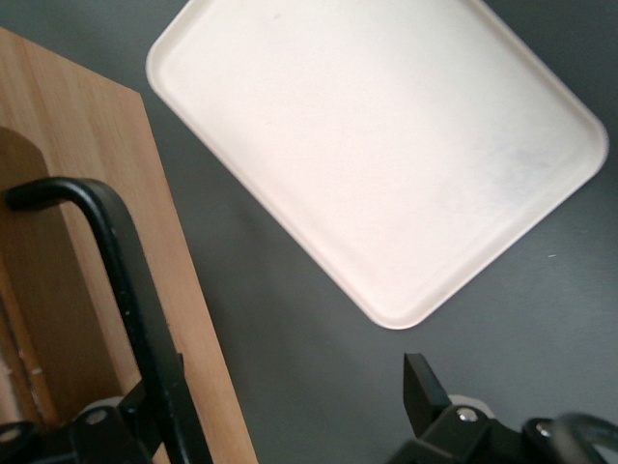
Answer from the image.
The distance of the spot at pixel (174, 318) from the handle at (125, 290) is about 3.4 inches.
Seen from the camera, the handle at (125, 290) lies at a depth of 4.3 inches.
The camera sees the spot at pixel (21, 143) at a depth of 5.2 inches.
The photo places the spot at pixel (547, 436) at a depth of 3.4 inches.
